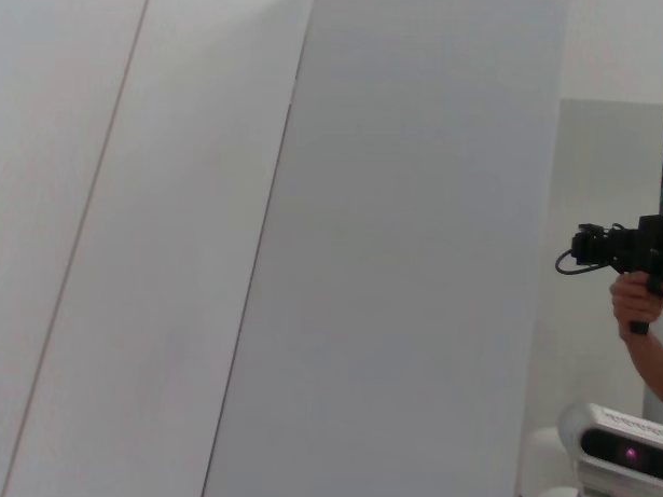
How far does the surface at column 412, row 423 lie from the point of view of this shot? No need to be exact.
around 84 centimeters
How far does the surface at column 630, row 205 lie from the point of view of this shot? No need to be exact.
around 159 centimeters
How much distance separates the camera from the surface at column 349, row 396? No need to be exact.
around 86 centimeters
